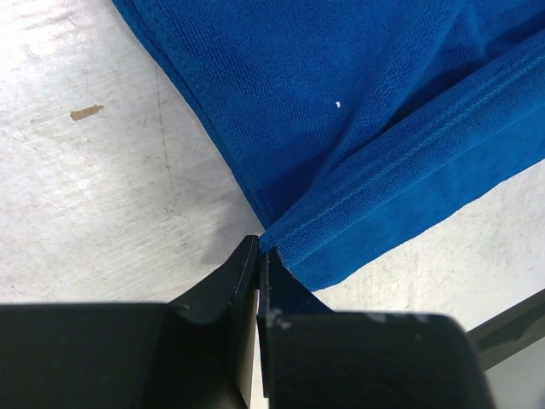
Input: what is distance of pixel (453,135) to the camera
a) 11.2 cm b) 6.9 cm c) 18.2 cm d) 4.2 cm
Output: c
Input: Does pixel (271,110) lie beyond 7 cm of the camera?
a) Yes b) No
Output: a
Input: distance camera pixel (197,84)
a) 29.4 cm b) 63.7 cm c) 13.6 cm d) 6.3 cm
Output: c
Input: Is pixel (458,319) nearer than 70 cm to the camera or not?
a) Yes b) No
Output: a
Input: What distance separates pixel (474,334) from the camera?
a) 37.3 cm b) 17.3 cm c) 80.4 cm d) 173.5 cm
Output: a
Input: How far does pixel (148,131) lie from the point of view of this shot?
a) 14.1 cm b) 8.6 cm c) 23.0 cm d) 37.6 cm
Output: a
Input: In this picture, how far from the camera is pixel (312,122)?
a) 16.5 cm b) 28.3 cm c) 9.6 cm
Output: a
